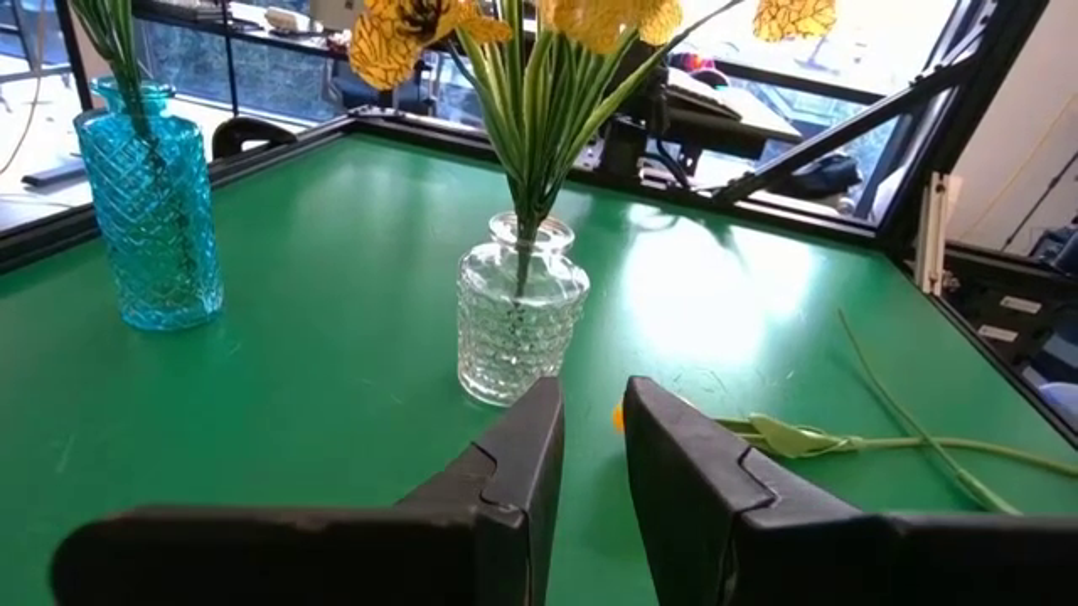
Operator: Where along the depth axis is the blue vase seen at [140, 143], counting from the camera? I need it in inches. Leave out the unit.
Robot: 11.0
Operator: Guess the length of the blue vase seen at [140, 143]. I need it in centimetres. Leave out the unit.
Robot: 13.6
